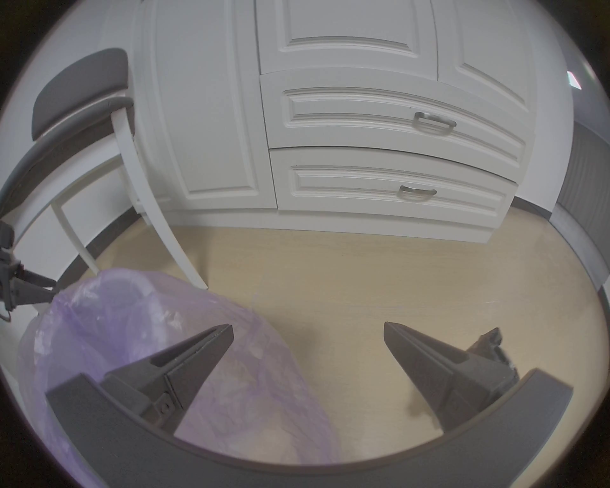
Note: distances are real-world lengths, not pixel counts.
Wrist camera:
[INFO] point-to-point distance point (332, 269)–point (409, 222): 288 mm
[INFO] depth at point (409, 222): 459 mm
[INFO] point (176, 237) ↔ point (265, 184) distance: 454 mm
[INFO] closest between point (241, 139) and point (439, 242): Point (241, 139)
